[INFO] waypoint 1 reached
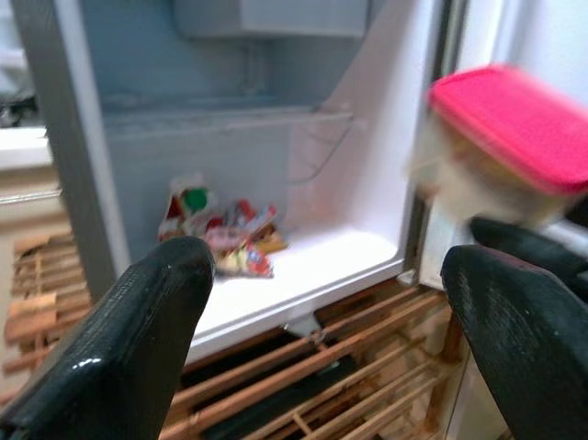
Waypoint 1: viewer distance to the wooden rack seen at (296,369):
0.387 meters
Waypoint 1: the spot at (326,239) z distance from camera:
0.572 meters
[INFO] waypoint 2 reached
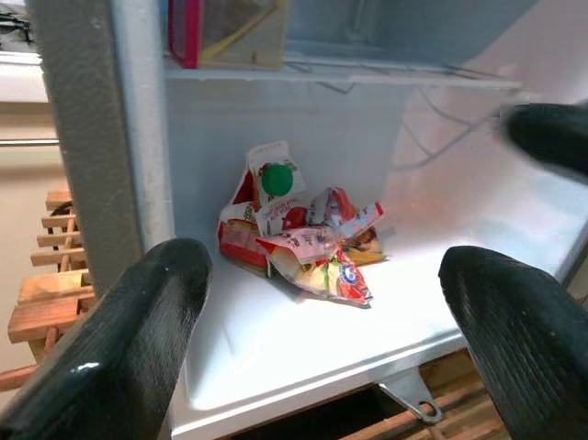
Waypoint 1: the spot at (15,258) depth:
0.635 meters
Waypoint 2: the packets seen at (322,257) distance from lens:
0.323 meters
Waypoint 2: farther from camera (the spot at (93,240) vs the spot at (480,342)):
the spot at (93,240)
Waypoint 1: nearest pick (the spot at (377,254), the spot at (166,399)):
the spot at (166,399)
